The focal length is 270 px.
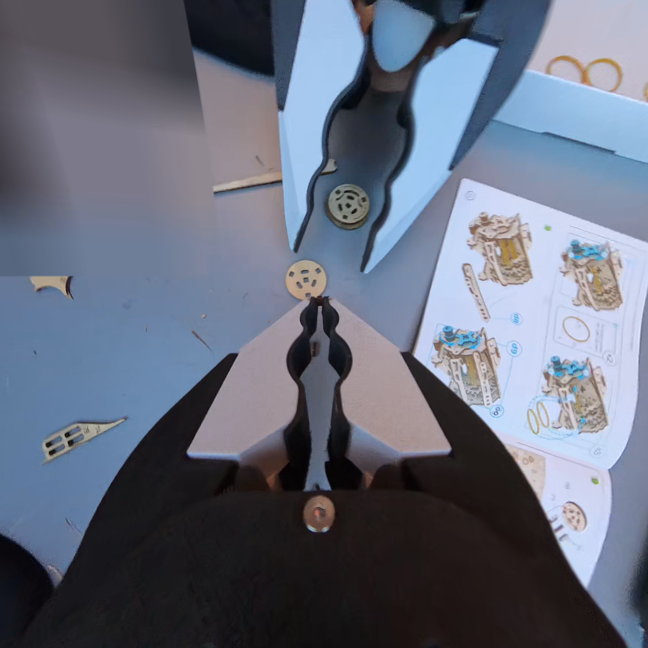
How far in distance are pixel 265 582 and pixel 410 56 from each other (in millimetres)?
187

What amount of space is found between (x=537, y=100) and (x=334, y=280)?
170mm

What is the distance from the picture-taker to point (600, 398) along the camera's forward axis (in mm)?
171

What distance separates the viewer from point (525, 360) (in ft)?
0.56

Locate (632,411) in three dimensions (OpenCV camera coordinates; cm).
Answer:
(19.3, 5.4, 17.0)

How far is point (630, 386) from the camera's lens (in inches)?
6.81

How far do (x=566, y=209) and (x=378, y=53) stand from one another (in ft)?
0.53

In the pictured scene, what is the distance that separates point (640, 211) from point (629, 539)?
215 mm

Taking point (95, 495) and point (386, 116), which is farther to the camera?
point (386, 116)

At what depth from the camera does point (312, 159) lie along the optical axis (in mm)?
125

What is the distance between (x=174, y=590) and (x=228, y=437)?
1.15 inches

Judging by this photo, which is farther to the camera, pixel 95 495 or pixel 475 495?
pixel 95 495

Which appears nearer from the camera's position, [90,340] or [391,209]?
[391,209]

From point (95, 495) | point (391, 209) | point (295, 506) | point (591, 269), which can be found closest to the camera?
point (295, 506)

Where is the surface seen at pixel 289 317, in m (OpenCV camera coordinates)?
(-0.015, -0.003, 0.115)

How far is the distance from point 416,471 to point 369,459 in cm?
1.2

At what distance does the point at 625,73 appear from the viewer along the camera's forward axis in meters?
0.20

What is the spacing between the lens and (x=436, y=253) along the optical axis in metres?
0.18

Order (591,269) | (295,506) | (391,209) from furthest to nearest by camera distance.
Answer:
(591,269), (391,209), (295,506)

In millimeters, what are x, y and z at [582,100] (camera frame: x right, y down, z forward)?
(157, -136, 165)

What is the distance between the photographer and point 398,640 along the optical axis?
3.7cm

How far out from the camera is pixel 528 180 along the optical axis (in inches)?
7.40

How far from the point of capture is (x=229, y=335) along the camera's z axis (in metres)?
0.17
